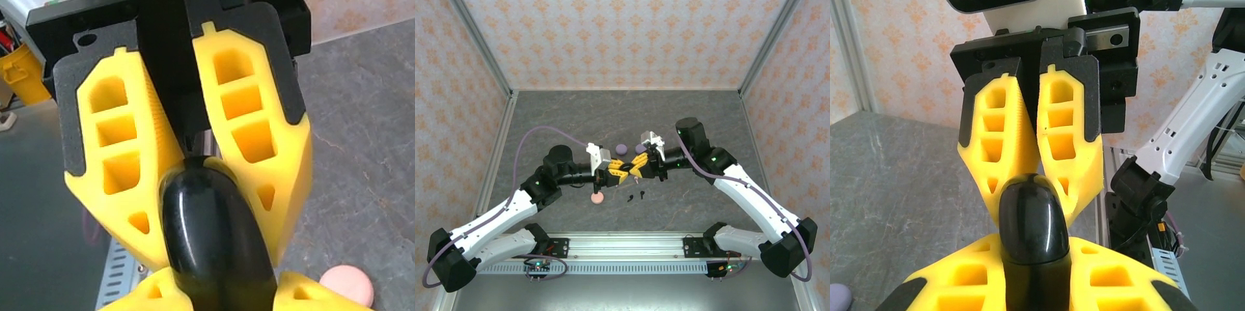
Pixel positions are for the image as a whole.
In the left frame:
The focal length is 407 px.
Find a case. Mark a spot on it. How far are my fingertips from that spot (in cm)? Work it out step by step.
Where the fingertips would meet: at (242, 296), depth ≈ 9.3 cm
Case: at (217, 261), depth ≈ 7.9 cm
Ahead = object depth − fingertip depth = 7.9 − 9.3 = -1.4 cm
Right of the fingertips ≈ -0.5 cm
Down from the fingertips ≈ -1.2 cm
Total distance = √(ahead² + right² + down²) = √((-1.4)² + (-0.5)² + (-1.2)²) = 1.9 cm
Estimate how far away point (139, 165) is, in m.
0.108
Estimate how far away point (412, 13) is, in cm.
72.7
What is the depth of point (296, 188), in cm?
10.4
